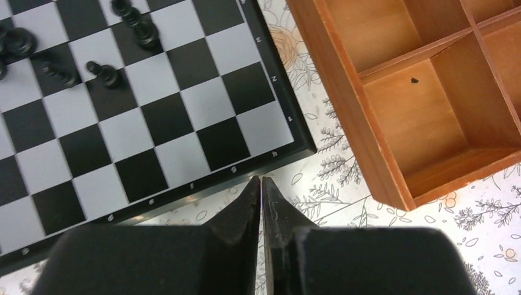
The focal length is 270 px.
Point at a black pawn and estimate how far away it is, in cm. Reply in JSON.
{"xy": [107, 74], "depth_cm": 18.7}
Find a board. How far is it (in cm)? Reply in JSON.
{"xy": [111, 152], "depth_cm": 19.2}
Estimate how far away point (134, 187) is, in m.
0.191
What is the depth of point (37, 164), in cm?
19.0
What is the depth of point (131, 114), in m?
0.193
